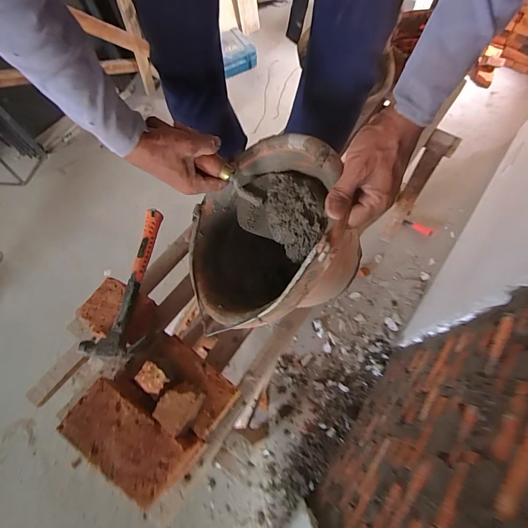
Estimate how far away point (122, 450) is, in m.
0.499
